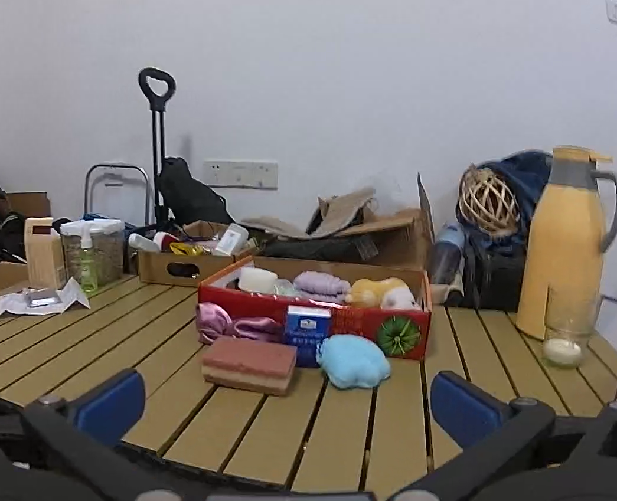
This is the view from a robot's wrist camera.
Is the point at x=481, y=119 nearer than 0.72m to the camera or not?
No
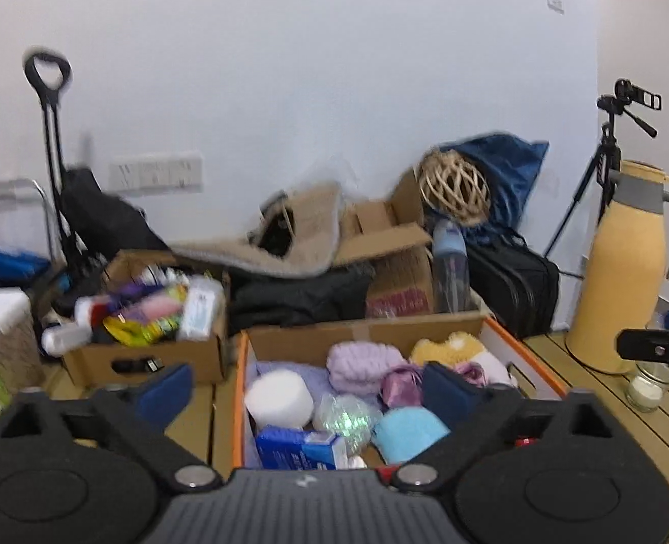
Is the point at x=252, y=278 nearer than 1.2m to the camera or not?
Yes
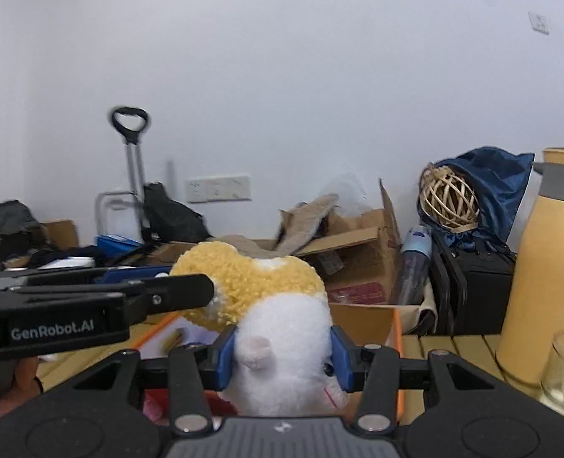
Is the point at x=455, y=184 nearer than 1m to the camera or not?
Yes
